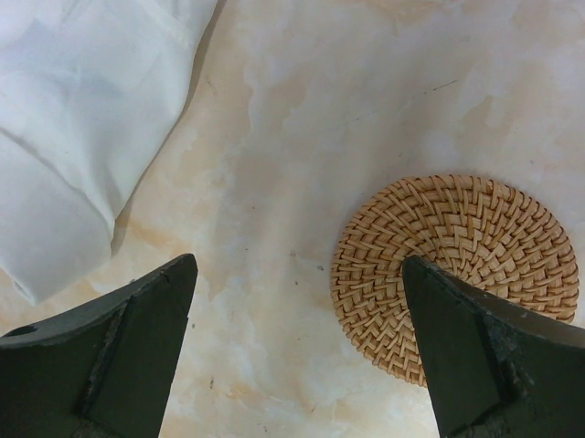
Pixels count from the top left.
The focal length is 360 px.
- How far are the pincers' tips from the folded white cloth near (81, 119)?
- The fingertips are 0.113 meters from the folded white cloth near (81, 119).
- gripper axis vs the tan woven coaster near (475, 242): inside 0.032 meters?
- No.
